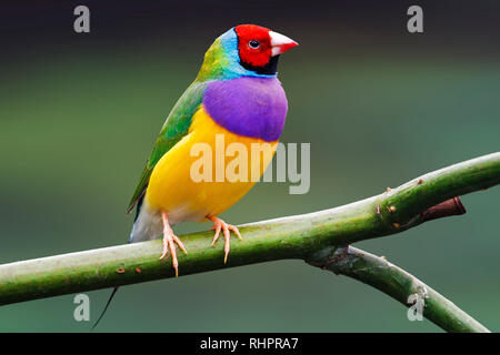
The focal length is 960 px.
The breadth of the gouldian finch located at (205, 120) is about 42 mm.
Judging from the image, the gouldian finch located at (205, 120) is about 133 mm long.
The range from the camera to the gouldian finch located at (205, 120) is 365 mm.
